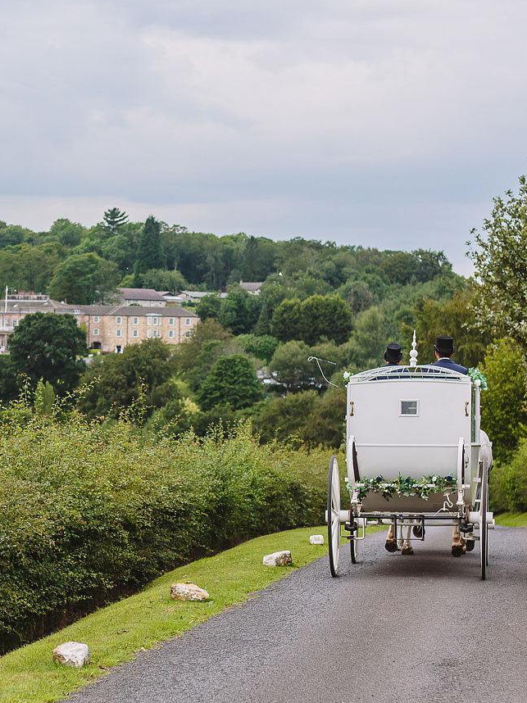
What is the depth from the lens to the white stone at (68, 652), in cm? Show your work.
Edges: (52, 654), (89, 654)
True size parallel to the image plane ≈ 38.2 cm
Size in the image = 89 - 52 = 37 px
Focal length ≈ 940 px
Distance from the camera = focal length × true size / size in the image = 940 × 38.2 / 37 = 970.5 cm
